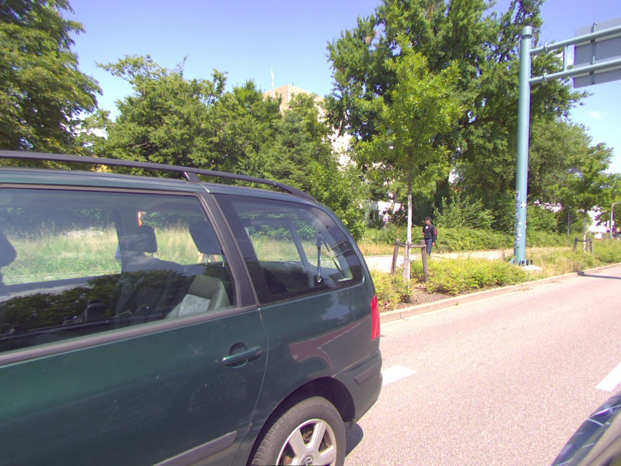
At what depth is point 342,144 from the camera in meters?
8.96

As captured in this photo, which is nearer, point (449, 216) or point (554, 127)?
point (449, 216)

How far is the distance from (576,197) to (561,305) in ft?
40.0

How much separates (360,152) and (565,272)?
30.9 feet

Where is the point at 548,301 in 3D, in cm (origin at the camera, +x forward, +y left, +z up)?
(853, -505, -140)

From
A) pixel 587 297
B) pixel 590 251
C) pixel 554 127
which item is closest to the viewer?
pixel 587 297

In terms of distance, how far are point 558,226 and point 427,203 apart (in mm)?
15893

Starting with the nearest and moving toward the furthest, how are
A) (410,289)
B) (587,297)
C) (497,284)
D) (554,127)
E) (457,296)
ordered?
(410,289)
(457,296)
(587,297)
(497,284)
(554,127)

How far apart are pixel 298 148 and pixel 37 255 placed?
19336 mm

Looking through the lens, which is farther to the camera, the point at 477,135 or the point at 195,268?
the point at 477,135

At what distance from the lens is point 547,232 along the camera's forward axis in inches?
1243

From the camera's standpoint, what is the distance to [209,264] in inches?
128

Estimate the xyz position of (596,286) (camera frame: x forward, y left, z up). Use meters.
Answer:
(11.06, -7.82, -1.41)

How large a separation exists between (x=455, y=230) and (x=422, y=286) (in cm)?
1375

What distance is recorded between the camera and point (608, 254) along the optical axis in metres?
18.2

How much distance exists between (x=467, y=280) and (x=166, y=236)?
8.67 meters

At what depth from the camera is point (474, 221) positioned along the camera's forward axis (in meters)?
24.2

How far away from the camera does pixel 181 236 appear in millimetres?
1597

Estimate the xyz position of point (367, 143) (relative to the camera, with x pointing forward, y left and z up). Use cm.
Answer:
(831, -120, 183)

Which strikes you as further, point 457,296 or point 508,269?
point 508,269

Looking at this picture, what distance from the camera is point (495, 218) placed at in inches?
1021

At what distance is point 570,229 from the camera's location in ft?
123

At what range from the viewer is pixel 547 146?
107ft
